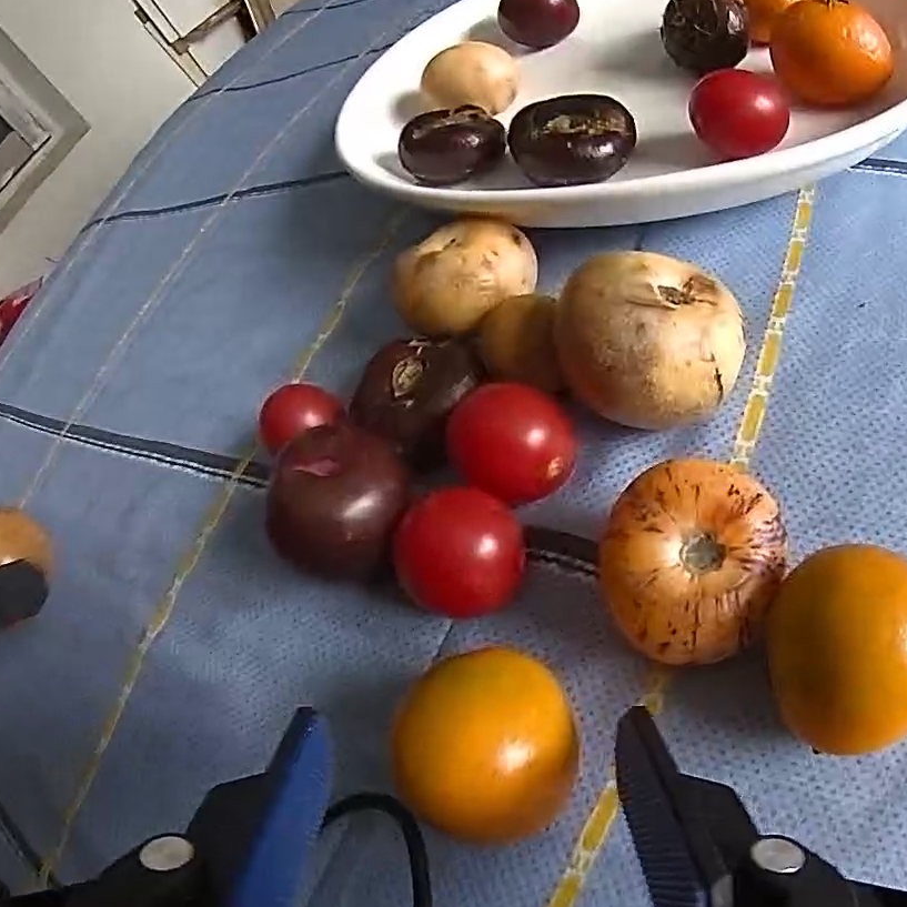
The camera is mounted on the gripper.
How far from the camera would you say the orange fruit at 483,742 is?
around 0.116 metres
Is the orange fruit at 483,742's width under 0.02 metres? True or false?
false
For this image, determine the depth of the white oval plate at 648,182.
around 0.156 metres
